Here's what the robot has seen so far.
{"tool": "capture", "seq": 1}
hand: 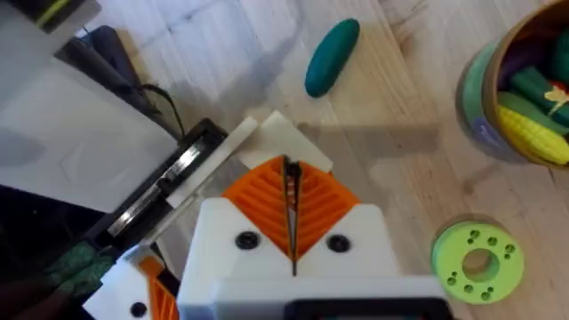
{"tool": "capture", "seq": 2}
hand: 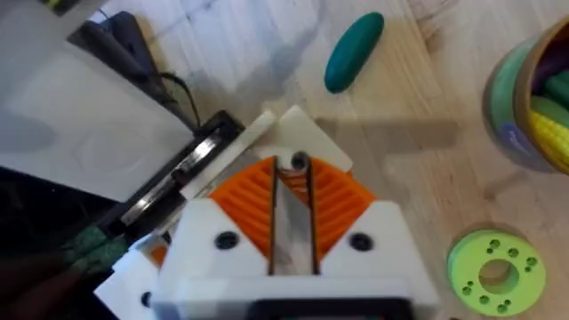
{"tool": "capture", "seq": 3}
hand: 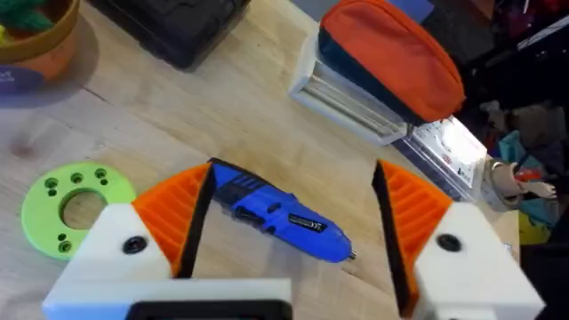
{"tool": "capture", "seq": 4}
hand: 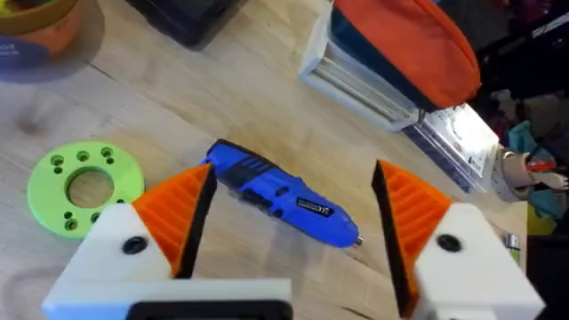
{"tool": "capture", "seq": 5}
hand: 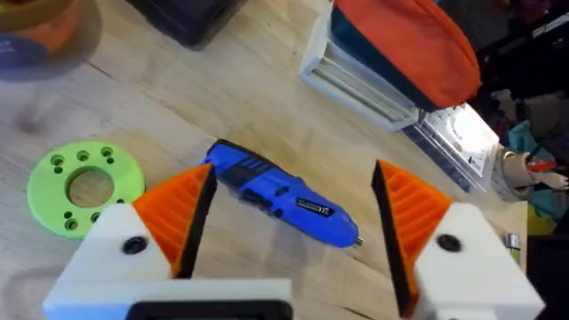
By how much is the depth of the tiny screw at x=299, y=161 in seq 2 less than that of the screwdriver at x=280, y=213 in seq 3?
16.1 centimeters
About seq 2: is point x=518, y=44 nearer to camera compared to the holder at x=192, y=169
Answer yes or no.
No
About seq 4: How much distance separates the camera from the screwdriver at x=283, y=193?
About 35.2 centimeters
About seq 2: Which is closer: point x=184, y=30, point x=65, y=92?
Point x=65, y=92
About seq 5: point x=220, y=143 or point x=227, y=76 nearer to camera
Point x=220, y=143
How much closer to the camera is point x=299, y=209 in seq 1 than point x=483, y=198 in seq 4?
42.3 centimeters
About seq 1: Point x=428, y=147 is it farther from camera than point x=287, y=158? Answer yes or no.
Yes
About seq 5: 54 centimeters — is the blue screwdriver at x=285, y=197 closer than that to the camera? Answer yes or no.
Yes
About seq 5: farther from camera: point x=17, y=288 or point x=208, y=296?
Point x=17, y=288
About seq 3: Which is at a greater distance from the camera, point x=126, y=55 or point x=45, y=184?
Point x=126, y=55
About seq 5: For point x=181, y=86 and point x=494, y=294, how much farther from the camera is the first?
About 27.4 centimeters
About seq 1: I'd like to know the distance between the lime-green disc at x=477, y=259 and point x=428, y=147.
About 13.7 centimeters
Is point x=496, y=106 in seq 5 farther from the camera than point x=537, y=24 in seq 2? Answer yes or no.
Yes
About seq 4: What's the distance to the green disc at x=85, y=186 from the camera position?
About 29.9 centimeters
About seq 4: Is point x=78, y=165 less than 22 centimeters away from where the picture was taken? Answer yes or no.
No
